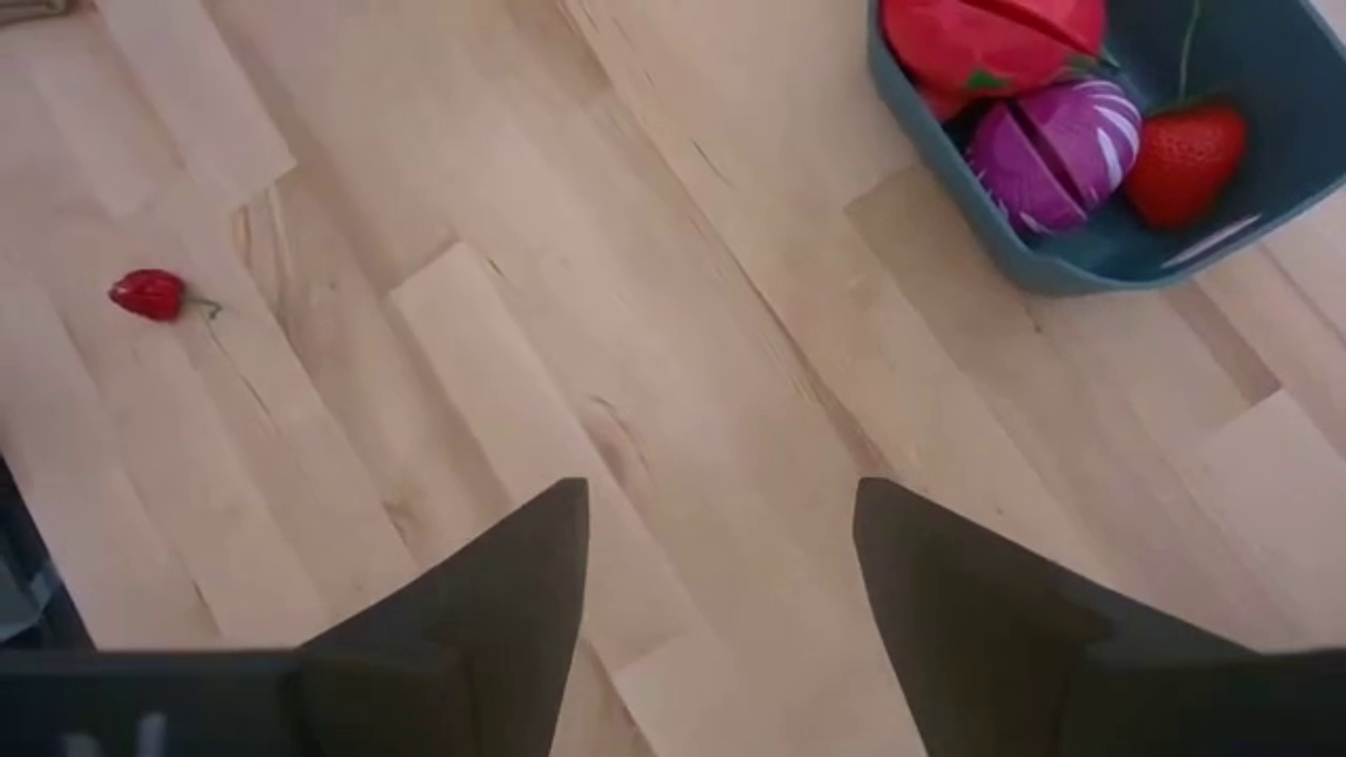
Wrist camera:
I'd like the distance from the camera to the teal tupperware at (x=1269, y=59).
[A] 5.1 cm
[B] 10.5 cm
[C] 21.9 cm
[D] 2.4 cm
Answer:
C
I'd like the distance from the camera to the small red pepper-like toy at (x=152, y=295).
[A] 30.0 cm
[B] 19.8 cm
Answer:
A
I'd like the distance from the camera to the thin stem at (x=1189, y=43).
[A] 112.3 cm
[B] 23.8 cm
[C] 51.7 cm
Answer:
B
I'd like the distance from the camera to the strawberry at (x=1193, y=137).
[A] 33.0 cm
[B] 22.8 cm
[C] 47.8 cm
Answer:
B
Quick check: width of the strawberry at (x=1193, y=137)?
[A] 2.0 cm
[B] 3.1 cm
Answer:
B
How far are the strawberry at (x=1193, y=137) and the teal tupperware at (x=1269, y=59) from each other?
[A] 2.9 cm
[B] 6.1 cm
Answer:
A
